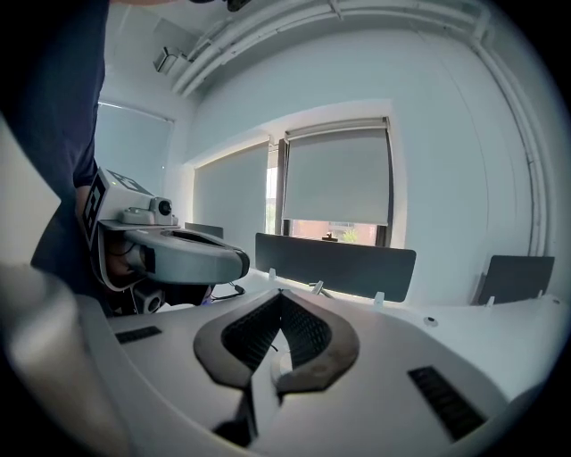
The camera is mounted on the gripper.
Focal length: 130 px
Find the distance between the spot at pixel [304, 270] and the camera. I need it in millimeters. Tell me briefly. It's 667mm away.
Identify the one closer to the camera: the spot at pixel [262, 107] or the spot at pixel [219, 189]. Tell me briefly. That would be the spot at pixel [262, 107].
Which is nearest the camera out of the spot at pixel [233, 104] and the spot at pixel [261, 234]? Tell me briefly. The nearer one is the spot at pixel [261, 234].
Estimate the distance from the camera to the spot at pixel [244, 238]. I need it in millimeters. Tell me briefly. 1171mm, roughly.
